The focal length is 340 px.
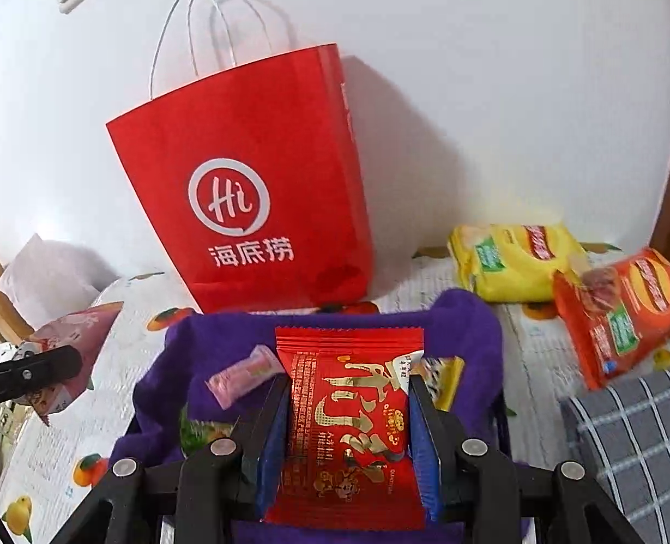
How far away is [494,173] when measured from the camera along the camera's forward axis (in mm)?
370

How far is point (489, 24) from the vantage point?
0.844ft

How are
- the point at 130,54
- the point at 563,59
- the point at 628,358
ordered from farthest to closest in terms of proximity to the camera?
the point at 130,54 > the point at 563,59 > the point at 628,358

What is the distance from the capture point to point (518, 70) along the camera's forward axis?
0.933 ft

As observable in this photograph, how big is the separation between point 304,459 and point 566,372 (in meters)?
0.275

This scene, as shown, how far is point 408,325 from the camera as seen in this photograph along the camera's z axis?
30.4cm

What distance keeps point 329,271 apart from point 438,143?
19.7cm

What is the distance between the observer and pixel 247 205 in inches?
12.05

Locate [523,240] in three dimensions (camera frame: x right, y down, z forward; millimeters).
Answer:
(213, -40, 337)

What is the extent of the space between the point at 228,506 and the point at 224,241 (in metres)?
0.304

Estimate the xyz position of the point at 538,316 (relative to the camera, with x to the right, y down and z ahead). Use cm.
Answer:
(22.0, 4.5, 31.4)

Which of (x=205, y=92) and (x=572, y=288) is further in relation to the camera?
(x=572, y=288)

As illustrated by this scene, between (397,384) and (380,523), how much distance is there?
0.048 m

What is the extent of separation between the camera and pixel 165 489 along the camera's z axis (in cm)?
6.1

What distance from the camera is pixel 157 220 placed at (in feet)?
1.086

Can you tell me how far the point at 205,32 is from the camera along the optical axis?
29.4cm

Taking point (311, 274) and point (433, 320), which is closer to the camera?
point (433, 320)

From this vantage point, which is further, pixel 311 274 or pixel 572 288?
pixel 311 274

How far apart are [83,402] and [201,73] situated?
1.437 ft

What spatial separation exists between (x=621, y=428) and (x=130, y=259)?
72.2cm

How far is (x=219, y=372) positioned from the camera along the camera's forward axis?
1.084 ft

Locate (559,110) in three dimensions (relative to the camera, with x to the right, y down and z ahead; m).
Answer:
(0.262, -0.200, 0.300)

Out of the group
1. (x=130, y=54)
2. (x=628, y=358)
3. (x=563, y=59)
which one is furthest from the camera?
(x=130, y=54)
